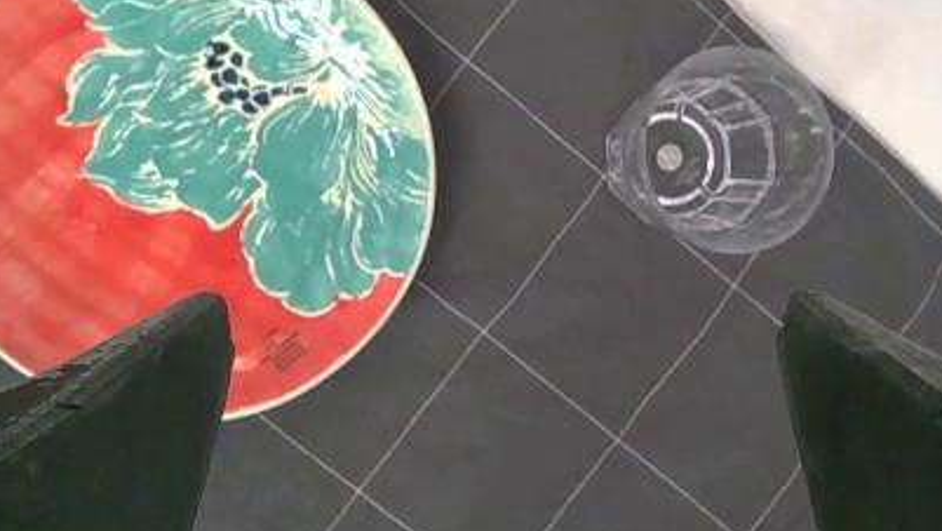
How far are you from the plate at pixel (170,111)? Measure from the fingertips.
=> roughly 31 cm
